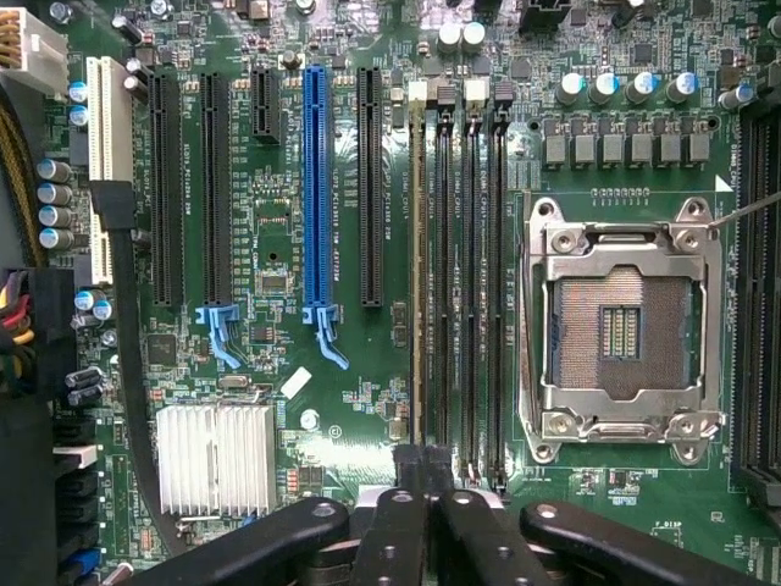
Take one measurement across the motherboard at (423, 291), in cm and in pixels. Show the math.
Physical size ≈ 27.3 cm
Opposite edges: (78, 291), (773, 291)
Size in pixels = 773 - 78 = 695 px
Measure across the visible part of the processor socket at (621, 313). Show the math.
Physical size ≈ 8.3 cm
Opposite edges: (621, 224), (621, 442)
Size in pixels = 442 - 224 = 218 px
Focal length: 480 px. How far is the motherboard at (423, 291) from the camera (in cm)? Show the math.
Depth = focal length × physical size / size in pixels = 480 × 27.3 / 695 = 18.9 cm
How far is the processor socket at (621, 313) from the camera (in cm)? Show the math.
Depth = focal length × physical size / size in pixels = 480 × 8.3 / 218 = 18.3 cm
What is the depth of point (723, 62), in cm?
17.9
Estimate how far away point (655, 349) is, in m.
0.183
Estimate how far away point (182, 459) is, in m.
0.187
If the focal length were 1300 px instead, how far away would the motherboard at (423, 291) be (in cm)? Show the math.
Depth = focal length × physical size / size in pixels = 1300 × 27.3 / 695 = 51.1 cm
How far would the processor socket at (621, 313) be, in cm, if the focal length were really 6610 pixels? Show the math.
Depth = focal length × physical size / size in pixels = 6610 × 8.3 / 218 = 251.7 cm
